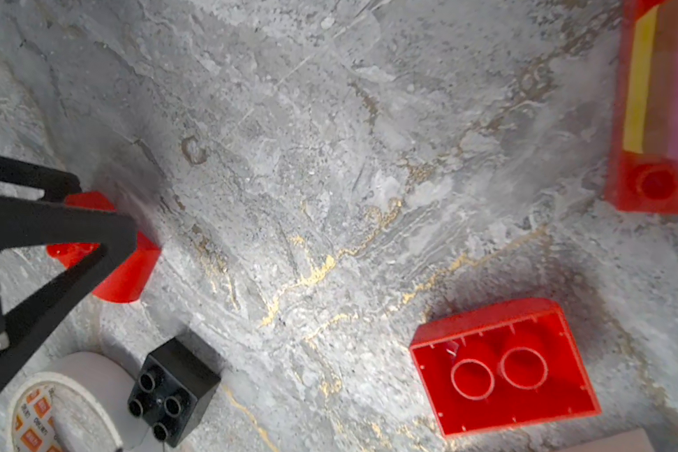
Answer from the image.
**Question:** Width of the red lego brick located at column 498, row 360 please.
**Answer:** 4.7 centimeters

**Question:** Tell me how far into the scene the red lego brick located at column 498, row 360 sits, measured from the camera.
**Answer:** 15.1 centimeters

